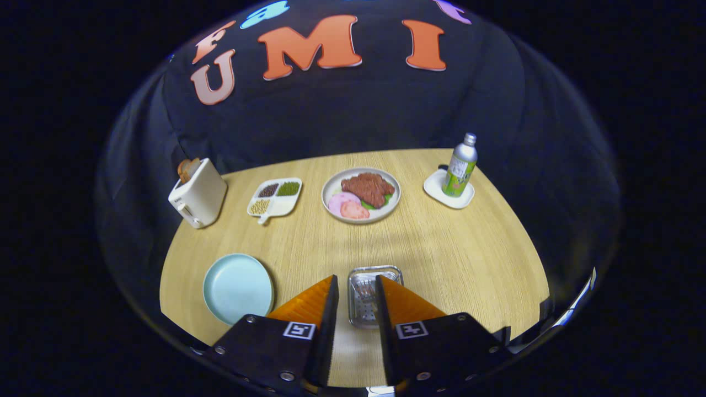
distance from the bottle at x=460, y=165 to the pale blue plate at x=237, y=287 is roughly 62.2 cm
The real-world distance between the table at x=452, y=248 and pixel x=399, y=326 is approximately 34.4 cm.
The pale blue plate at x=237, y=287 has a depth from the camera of 30.0 cm.
